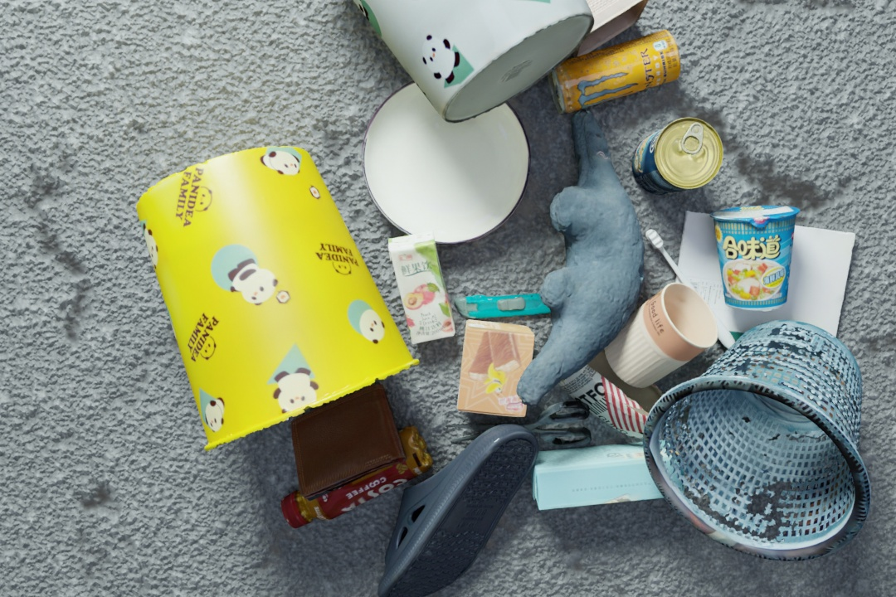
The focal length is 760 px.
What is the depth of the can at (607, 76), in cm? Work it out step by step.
Endpoints: (553, 91), (679, 52)
Actual size ≈ 15.2 cm
Apparent size = √((679 - 553)² + (91 - 52)²) = 132 px
Depth = focal length · actual size / apparent size = 760 · 15.2 / 132 = 87.5 cm
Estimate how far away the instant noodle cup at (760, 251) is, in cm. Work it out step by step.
Endpoints: (756, 205), (756, 310)
Actual size ≈ 12.1 cm
Apparent size = 310 - 205 = 105 px
Depth = focal length · actual size / apparent size = 760 · 12.1 / 105 = 87.6 cm
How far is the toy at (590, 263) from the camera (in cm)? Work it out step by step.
Endpoints: (587, 110), (534, 405)
Actual size ≈ 33.6 cm
Apparent size = √((587 - 534)² + (405 - 110)²) = 300 px
Depth = focal length · actual size / apparent size = 760 · 33.6 / 300 = 85.1 cm
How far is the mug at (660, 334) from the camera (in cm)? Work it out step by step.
Endpoints: (611, 368), (706, 303)
Actual size ≈ 13.3 cm
Apparent size = √((706 - 611)² + (368 - 303)²) = 115 px
Depth = focal length · actual size / apparent size = 760 · 13.3 / 115 = 87.9 cm
